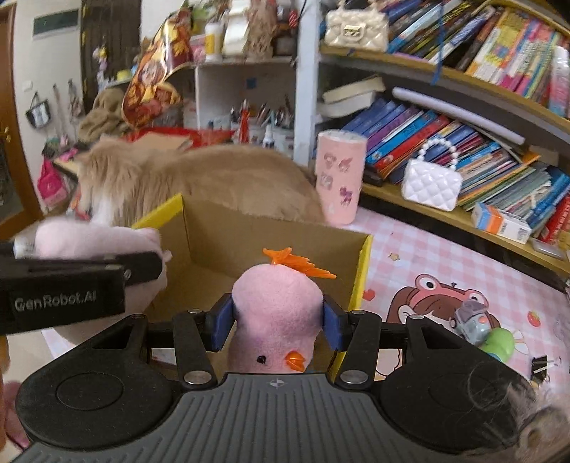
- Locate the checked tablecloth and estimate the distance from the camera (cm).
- (428, 249), 43 cm
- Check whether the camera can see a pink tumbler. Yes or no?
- Yes
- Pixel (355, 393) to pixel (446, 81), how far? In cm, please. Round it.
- I get 62 cm.
